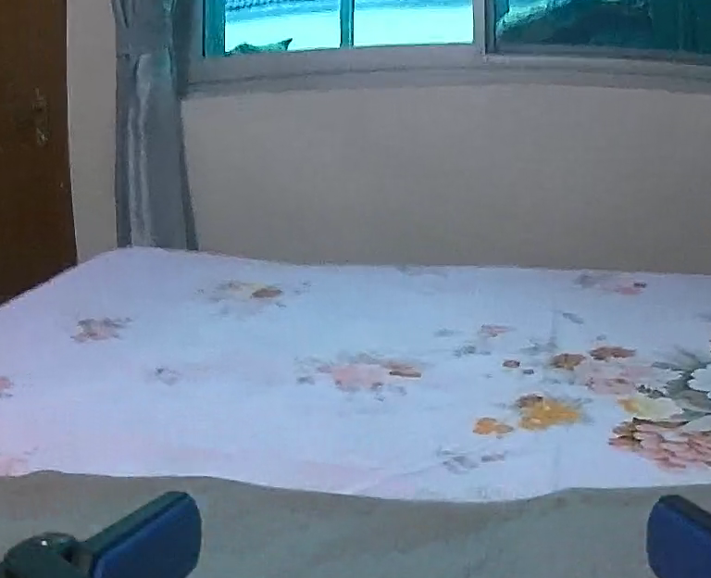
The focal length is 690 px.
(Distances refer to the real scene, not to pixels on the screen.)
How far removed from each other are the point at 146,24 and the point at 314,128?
534mm

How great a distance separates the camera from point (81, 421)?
2.196ft

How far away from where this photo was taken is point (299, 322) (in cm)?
96.7

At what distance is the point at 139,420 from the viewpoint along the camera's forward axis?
2.209 feet

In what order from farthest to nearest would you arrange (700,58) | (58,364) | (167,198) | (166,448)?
(167,198), (700,58), (58,364), (166,448)

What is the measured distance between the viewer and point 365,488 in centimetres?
53.0

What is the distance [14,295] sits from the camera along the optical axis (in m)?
2.11

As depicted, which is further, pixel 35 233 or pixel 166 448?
pixel 35 233

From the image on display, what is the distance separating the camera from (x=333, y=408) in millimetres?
681

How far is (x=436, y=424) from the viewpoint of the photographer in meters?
0.63

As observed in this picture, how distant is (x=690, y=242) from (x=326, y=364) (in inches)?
46.80

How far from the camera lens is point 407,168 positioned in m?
1.72

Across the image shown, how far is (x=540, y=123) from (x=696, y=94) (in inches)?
16.06

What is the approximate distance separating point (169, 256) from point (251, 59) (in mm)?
668

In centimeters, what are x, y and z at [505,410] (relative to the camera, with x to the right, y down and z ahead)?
(14.5, 11.8, 65.1)

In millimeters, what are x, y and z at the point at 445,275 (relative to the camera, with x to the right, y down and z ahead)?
(156, -24, 1194)

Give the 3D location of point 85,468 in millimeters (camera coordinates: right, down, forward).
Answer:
(-248, 156, 577)

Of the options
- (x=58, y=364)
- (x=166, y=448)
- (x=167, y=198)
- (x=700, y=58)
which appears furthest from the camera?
(x=167, y=198)

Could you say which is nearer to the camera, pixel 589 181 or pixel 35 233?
pixel 589 181

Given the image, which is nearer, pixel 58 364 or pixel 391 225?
pixel 58 364

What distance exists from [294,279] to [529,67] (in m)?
0.86

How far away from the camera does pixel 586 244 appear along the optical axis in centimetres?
164.7

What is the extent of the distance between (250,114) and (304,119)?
5.99 inches
